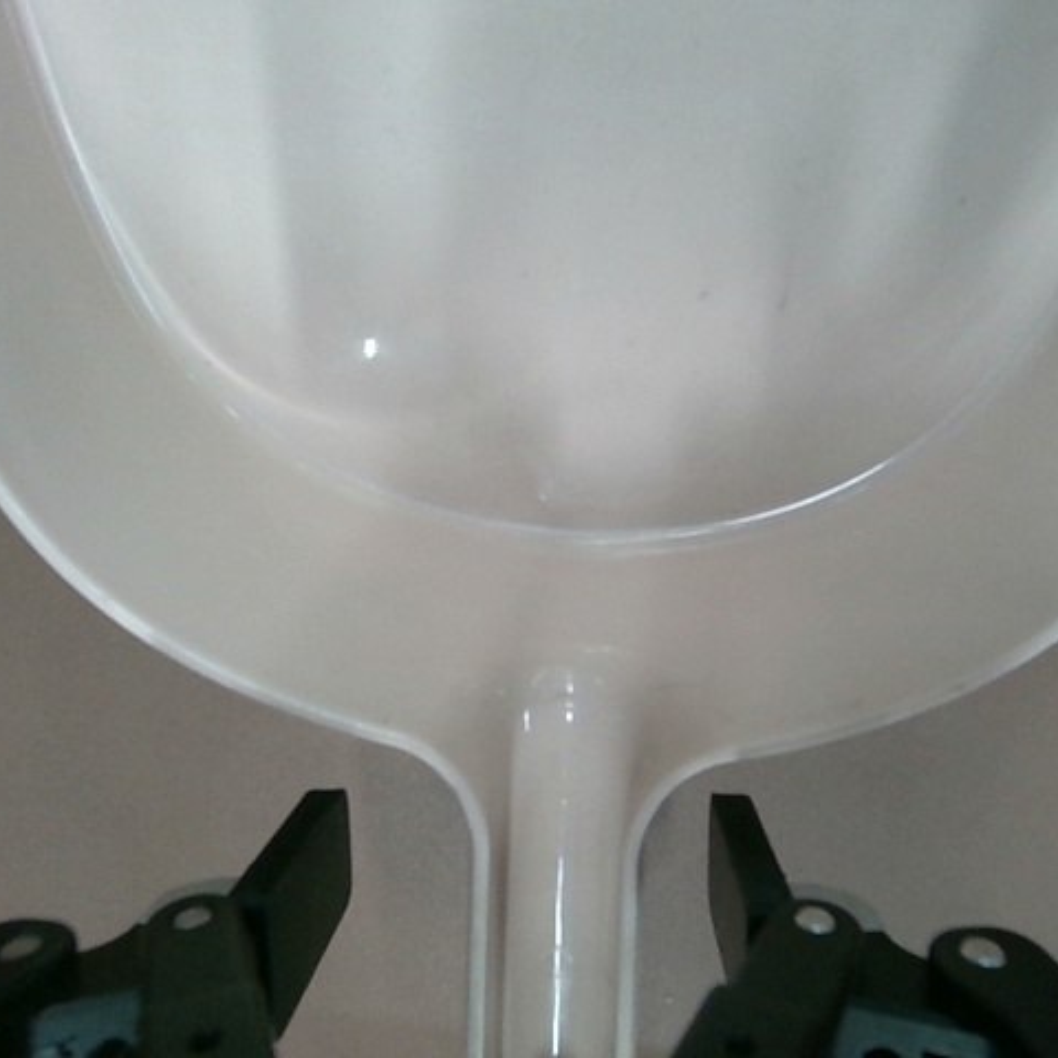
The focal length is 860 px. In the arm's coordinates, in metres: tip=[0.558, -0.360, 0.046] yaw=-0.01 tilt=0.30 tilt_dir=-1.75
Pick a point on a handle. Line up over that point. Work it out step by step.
Handle: at (563, 926)
Where the gripper would land: (526, 861)
Gap right in the image ≈ 0.009 m
Gap up in the image ≈ 0.003 m
Image right, in the arm's axes = (cos(yaw), sin(yaw)) = (cos(-0.01), sin(-0.01)) = (1.000, -0.010)
Image up, in the arm's axes = (-sin(yaw), cos(yaw)) = (0.010, 1.000)
Move = gap right * image right + gap up * image up = 0.009 * (1.000, -0.010) + 0.003 * (0.010, 1.000) = (0.009, 0.003) m
Target = tip + move = (0.558, -0.360) + (0.009, 0.003) = (0.567, -0.357) m
Distance to move = sqrt(0.009^2 + 0.003^2) = 0.009 m
Already lined up (within 0.02 m)? 0.009 < 0.02, so yes
